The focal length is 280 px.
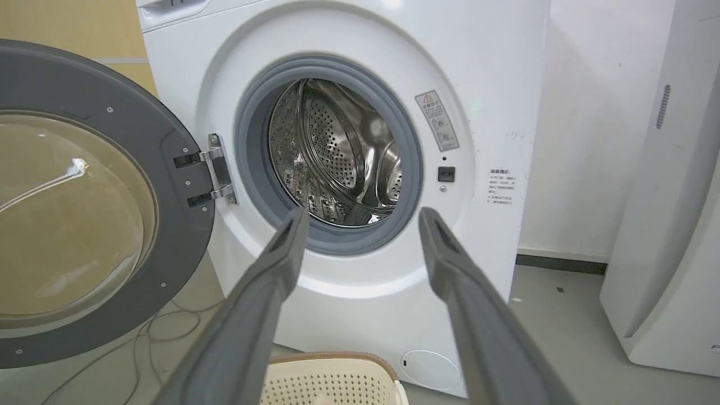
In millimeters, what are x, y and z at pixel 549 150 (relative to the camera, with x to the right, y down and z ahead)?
(528, -135, 756)

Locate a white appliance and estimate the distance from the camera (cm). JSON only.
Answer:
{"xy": [664, 225], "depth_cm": 48.2}

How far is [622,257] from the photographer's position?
2.031ft

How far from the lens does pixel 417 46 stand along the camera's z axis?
32.5 cm

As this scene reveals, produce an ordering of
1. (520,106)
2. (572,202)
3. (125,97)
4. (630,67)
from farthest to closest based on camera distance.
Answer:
(572,202) > (630,67) > (125,97) > (520,106)

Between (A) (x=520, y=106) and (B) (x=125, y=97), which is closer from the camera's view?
(A) (x=520, y=106)

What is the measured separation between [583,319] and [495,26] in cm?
77.9

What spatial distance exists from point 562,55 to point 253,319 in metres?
0.892

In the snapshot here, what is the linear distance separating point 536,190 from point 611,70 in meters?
0.341

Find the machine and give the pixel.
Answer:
[360,216]

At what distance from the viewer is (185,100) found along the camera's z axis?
47.7cm

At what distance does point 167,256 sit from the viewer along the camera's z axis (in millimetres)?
479

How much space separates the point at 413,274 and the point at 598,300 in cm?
66.2

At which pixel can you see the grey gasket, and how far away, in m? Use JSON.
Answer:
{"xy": [256, 185], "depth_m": 0.527}

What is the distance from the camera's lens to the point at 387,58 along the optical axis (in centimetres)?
35.1

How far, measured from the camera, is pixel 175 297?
0.931 metres

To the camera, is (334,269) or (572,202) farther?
(572,202)

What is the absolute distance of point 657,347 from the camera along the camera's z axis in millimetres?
524

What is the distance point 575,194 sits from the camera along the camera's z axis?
77.2cm

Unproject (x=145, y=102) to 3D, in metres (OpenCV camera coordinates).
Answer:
(-0.323, -0.146, 0.410)
